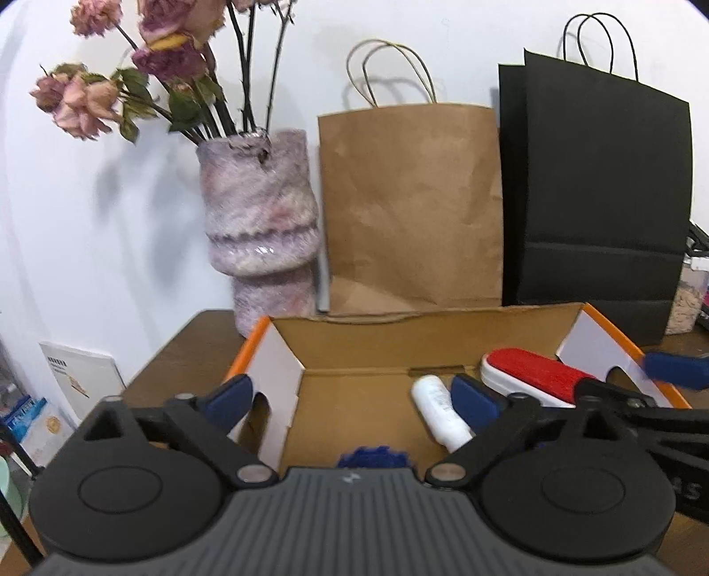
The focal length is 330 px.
<question>Judging by depth only, is pixel (387, 216) nearer to the viewer than pixel (537, 396)?
[a] Yes
[b] No</question>
<answer>b</answer>
<question>How far off is pixel (424, 246) from whoever took this picture?
[a] 35.1 cm
[b] 64.3 cm</question>
<answer>a</answer>
<question>What is the direct line distance between pixel (387, 216) and pixel (537, 396)?
[a] 23.8 cm
[b] 48.5 cm</question>
<answer>a</answer>
<question>Between pixel (440, 80) and pixel (439, 200), what's the distance?
[a] 16.4 cm
[b] 71.8 cm
[c] 7.9 cm
[d] 34.3 cm</question>
<answer>a</answer>
<question>Guess how far pixel (296, 87) is from the lens.
[a] 325.7 cm
[b] 74.8 cm
[c] 156.1 cm
[d] 35.8 cm</question>
<answer>d</answer>
<question>How long would a straight line from pixel (296, 87) to pixel (622, 322) be?
[a] 27.4 cm
[b] 50.4 cm
[c] 14.9 cm
[d] 8.1 cm</question>
<answer>b</answer>
<question>Is pixel (440, 80) less than 20 cm out from the lens?
[a] Yes
[b] No</question>
<answer>b</answer>
